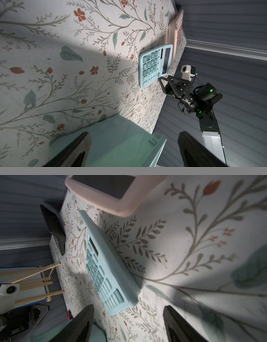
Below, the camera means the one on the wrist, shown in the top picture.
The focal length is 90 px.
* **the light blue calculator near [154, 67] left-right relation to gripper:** Right.
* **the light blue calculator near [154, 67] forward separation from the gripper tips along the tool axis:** 0.250 m.
